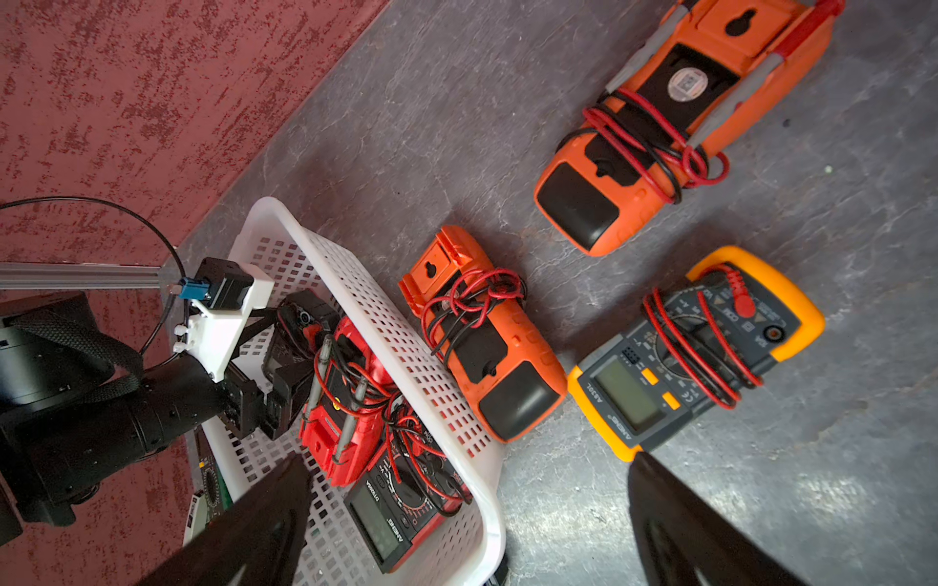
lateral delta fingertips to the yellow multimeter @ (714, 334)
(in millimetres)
right by 146
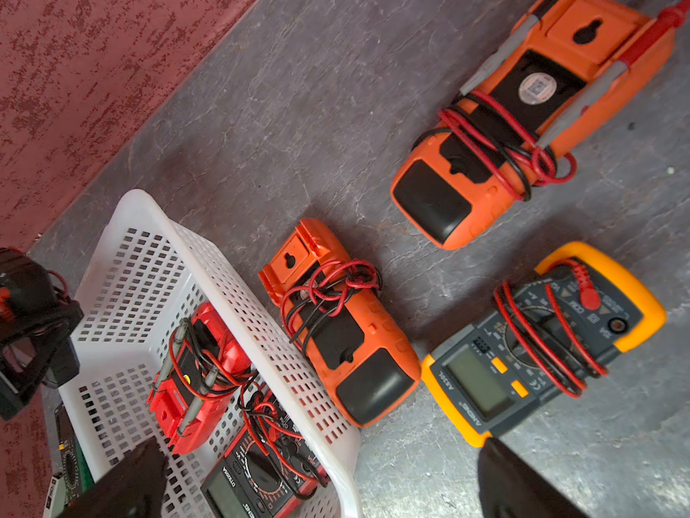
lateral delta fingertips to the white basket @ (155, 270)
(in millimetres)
left by 201
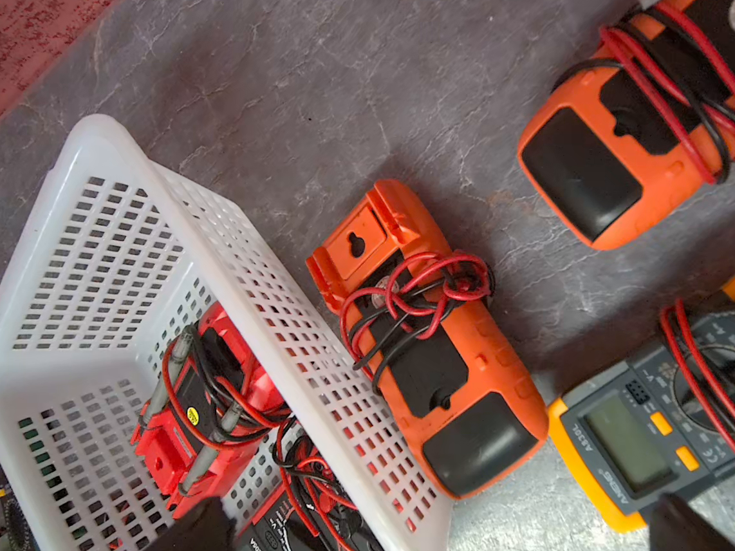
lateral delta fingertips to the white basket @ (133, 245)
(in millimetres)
left by 236
